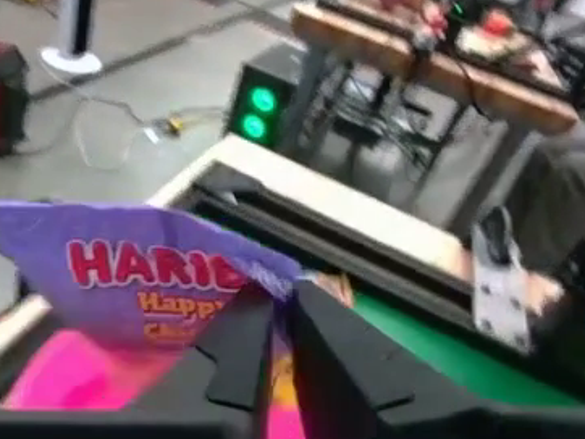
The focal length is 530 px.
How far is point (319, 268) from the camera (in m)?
0.500
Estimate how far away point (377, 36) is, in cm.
140.7
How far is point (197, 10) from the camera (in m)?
4.222
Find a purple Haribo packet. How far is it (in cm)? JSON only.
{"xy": [134, 268], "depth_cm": 10.7}
